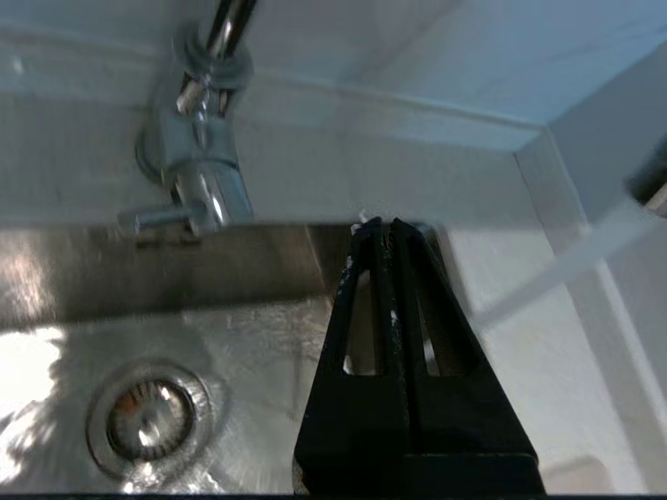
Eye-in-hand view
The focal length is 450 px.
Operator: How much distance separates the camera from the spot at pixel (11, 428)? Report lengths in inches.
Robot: 15.9 in
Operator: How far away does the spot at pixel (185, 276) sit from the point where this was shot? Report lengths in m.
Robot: 0.414 m
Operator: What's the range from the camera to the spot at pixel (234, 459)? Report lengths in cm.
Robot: 47.7 cm
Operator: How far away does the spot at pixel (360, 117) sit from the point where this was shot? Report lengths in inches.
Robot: 16.4 in
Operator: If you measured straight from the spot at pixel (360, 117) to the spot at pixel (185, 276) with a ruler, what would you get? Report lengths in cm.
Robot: 21.5 cm
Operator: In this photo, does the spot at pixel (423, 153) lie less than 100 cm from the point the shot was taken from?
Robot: yes
